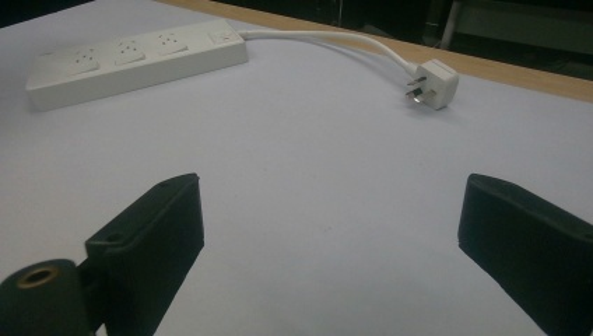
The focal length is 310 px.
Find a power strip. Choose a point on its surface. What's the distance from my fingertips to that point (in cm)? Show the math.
Where the fingertips would meet: at (320, 185), depth ≈ 11.2 cm
Power strip: at (81, 73), depth ≈ 30.2 cm
Ahead = object depth - fingertip depth = 30.2 - 11.2 = 19.0 cm
Right of the fingertips ≈ -22.3 cm
Down from the fingertips ≈ -10.1 cm
Total distance = sqrt(ahead^2 + right^2 + down^2) = sqrt(19.0^2 + (-22.3)^2 + (-10.1)^2) = 31.0 cm
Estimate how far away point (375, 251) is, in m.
0.180
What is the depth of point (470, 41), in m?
1.561
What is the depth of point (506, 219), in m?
0.078
